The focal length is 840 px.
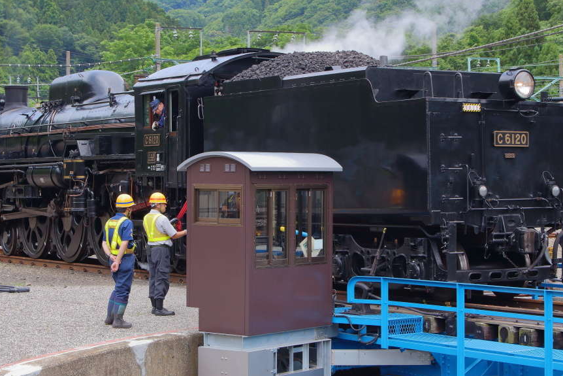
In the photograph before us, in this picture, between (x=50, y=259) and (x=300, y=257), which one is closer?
(x=300, y=257)

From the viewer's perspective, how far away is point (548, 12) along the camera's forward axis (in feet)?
217

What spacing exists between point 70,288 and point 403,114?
620cm

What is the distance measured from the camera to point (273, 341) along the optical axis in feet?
28.1

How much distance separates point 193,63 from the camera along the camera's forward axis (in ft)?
45.7

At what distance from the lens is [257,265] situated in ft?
27.6

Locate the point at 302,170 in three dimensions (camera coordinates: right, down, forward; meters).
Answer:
(0.22, -0.18, 8.70)

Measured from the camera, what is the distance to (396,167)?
9637 mm

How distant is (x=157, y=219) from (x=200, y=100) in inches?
123

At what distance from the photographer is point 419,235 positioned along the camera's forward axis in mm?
9667

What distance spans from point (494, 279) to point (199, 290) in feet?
11.2

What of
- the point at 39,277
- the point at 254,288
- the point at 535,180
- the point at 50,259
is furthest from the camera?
the point at 50,259

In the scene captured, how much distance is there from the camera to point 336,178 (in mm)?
10410

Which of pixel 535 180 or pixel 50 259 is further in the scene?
pixel 50 259

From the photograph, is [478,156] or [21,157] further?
[21,157]

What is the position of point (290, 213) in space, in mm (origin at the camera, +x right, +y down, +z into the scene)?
(91, 263, 8677)

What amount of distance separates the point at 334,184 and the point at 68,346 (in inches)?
144

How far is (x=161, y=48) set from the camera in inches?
2605

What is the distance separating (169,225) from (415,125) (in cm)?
334

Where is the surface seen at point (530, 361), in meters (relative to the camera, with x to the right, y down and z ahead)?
(2.21, 1.54, 7.45)

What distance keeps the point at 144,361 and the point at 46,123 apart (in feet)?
37.4

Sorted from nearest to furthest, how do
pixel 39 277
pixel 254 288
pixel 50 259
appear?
pixel 254 288 → pixel 39 277 → pixel 50 259

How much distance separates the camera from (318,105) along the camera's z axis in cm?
1054
